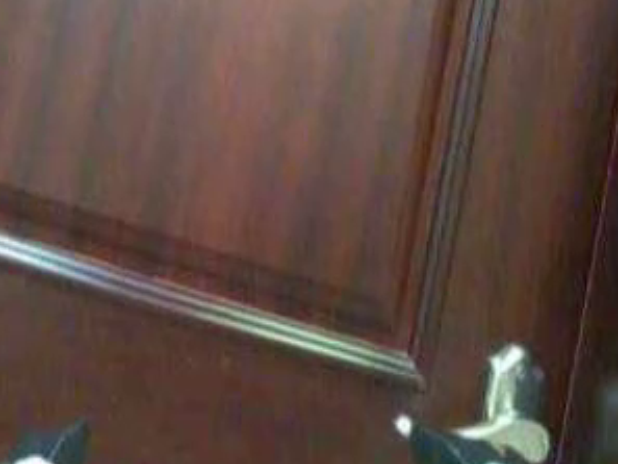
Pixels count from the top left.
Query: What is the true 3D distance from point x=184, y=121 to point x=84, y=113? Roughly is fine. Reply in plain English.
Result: The distance from point x=184, y=121 to point x=84, y=113 is 8 cm.
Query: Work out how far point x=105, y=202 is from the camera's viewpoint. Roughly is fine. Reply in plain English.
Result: Relative to the camera, point x=105, y=202 sits at a depth of 50 cm.
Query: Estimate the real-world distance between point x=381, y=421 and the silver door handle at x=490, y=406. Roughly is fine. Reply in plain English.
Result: The Euclidean distance from point x=381, y=421 to the silver door handle at x=490, y=406 measures 8 cm.
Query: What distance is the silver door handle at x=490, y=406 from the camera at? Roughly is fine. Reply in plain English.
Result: From where the picture was taken, the silver door handle at x=490, y=406 is about 54 cm away.
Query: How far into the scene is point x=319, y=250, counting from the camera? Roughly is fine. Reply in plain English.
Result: The camera's distance to point x=319, y=250 comes out to 52 cm.
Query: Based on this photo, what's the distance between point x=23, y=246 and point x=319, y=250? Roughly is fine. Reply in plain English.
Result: Point x=23, y=246 and point x=319, y=250 sit about 22 cm from each other.
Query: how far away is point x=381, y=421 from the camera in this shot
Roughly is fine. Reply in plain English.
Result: From where the picture was taken, point x=381, y=421 is about 53 cm away.
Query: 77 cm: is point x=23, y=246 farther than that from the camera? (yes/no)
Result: No
